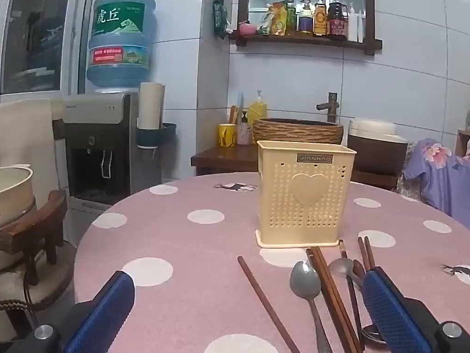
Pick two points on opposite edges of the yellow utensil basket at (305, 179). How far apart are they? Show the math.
True span ≈ 13.1 cm
Opposite edges: (259, 193), (345, 195)
Apparent span = √((345 - 259)² + (195 - 193)²) = 86 px
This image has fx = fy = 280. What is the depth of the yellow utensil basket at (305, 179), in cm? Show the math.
Distance = focal length · true span / apparent span = 280 · 13.1 / 86 = 42.7 cm
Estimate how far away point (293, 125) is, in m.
1.005
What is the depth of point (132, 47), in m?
0.885
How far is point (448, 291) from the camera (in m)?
0.303
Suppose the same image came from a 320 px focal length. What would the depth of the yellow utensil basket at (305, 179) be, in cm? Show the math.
Distance = focal length · true span / apparent span = 320 · 13.1 / 86 = 48.7 cm
